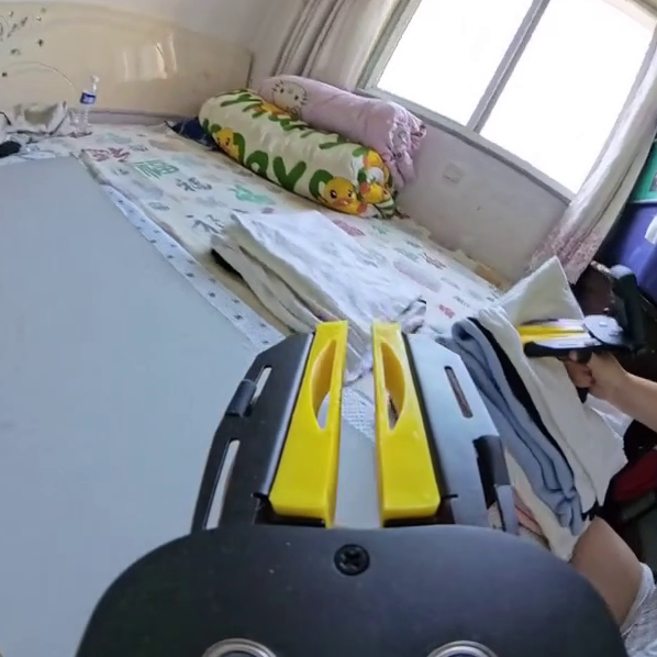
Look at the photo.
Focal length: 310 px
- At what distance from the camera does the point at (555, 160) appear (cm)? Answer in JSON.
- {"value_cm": 114.2}
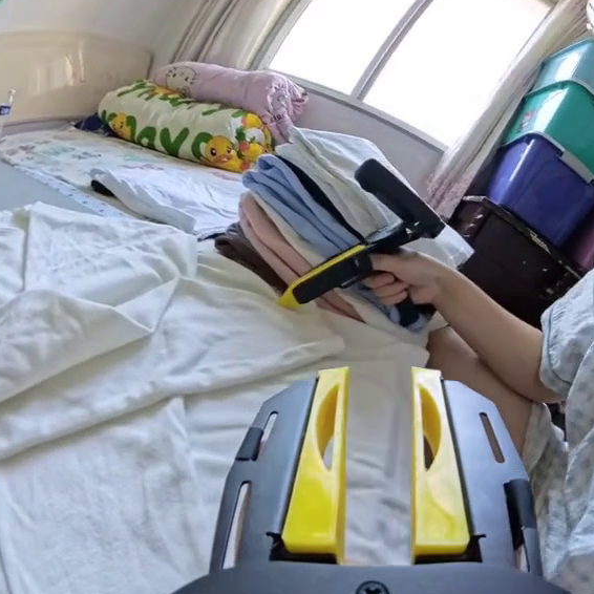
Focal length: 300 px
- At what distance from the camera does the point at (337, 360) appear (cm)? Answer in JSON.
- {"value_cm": 29.0}
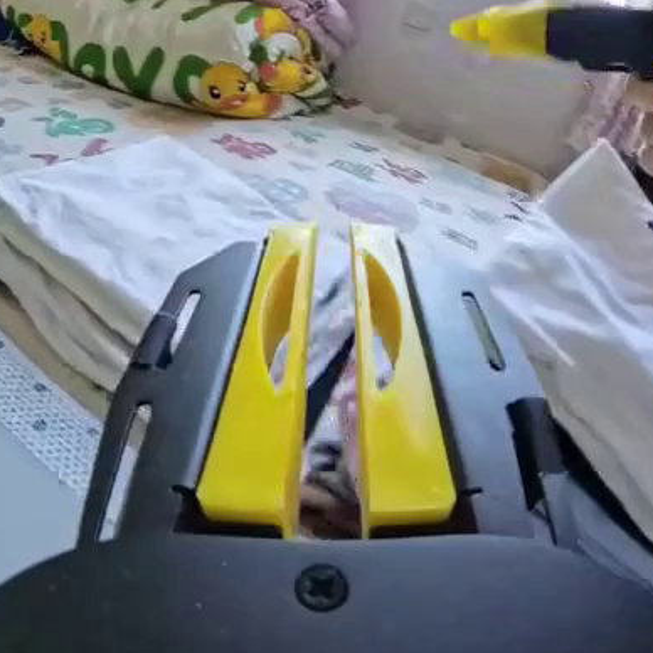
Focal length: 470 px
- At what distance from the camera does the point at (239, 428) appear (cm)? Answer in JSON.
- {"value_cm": 7.7}
